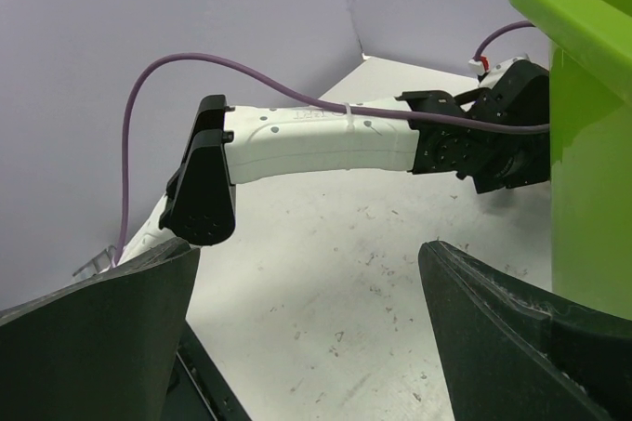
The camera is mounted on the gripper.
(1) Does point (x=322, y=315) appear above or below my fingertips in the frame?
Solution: In the frame, point (x=322, y=315) is below the fingertips.
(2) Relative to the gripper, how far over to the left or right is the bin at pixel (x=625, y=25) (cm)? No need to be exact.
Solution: Something like 13 centimetres right.
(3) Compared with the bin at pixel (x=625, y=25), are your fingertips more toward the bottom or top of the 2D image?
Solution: The fingertips are closer to the bottom edge than the bin at pixel (x=625, y=25).
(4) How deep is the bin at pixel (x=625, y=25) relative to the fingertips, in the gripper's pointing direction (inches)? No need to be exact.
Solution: Approximately 3 inches.
